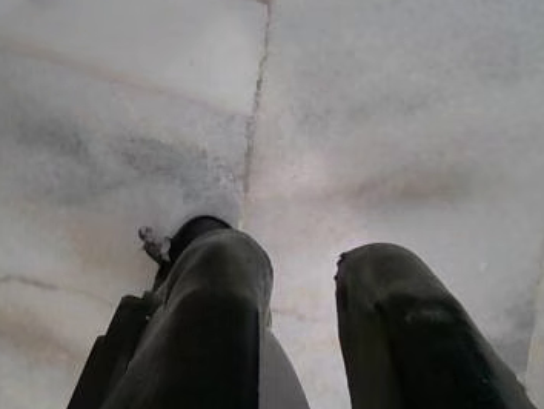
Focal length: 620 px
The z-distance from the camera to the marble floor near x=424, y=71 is 656 mm.
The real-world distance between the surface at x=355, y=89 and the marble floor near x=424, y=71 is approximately 76 mm.
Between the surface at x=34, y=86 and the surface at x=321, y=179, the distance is 307 mm.
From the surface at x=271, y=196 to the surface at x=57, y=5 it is 288 mm.
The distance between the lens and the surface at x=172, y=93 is 633 mm.
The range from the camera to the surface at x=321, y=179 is 648 mm.
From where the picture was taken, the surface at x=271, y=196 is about 643 mm away.
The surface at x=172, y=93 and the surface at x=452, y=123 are 294 mm apart.
